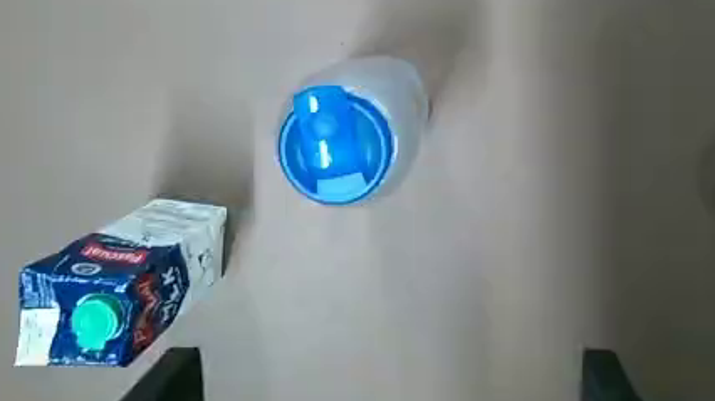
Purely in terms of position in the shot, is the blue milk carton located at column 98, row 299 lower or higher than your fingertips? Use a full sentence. In the shot, the blue milk carton located at column 98, row 299 appears higher than the fingertips.
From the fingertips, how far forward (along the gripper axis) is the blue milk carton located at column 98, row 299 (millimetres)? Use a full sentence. Along where the gripper points, the separation between its tips and the blue milk carton located at column 98, row 299 is 262 millimetres.
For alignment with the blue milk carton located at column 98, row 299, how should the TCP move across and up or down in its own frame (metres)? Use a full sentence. To center the blue milk carton located at column 98, row 299 on the tool axis, the gripper moves 0.217 metres to the left and 0.084 metres down.
